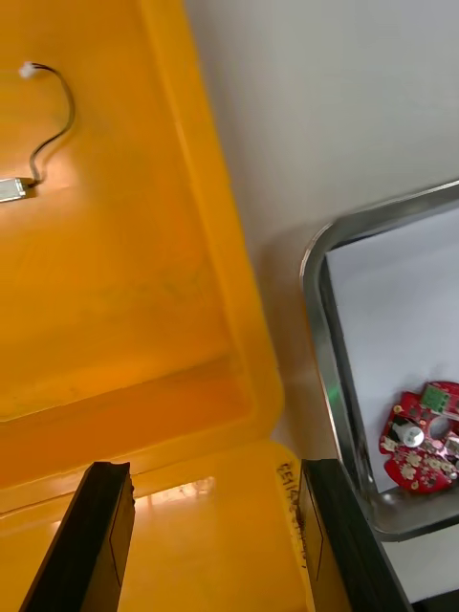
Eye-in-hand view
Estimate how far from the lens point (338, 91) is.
about 8.7 inches
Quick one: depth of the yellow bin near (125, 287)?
about 9.4 inches
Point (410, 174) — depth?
about 9.3 inches
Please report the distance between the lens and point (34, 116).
about 8.1 inches
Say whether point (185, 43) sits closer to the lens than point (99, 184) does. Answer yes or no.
yes
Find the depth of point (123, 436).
about 8.4 inches
